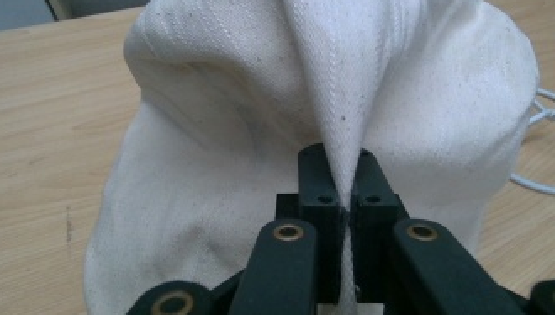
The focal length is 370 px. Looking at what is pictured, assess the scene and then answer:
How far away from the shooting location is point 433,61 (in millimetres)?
134

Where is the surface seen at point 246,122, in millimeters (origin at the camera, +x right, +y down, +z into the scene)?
(-11, -12, 128)

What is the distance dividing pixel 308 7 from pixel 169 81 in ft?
0.19

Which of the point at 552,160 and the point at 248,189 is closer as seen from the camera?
the point at 248,189

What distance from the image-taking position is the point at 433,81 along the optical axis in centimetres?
13.2

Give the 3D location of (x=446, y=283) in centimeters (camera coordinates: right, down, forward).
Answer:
(2.7, 2.0, 5.7)

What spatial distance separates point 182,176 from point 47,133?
225 mm

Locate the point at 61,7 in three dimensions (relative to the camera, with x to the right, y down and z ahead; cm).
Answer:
(-75.9, -52.7, 130.6)

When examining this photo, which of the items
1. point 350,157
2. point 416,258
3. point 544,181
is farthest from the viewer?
point 544,181

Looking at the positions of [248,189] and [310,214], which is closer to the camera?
[310,214]

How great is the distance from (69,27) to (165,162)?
0.35 metres

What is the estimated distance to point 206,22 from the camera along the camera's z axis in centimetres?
9.9

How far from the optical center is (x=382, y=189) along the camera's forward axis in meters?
0.08

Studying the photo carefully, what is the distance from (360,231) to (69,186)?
0.854 ft

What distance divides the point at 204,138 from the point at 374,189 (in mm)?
76

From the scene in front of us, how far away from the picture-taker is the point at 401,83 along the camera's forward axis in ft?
0.41

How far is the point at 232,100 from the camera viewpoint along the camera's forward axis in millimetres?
122

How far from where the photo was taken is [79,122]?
31.6 centimetres

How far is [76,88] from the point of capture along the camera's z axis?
344 mm

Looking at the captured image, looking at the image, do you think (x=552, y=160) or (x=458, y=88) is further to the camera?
(x=552, y=160)

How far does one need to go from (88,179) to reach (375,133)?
0.24 meters

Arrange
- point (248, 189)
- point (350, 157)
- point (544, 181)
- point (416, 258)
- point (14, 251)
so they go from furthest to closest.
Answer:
point (544, 181), point (14, 251), point (248, 189), point (350, 157), point (416, 258)

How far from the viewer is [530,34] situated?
0.43 metres
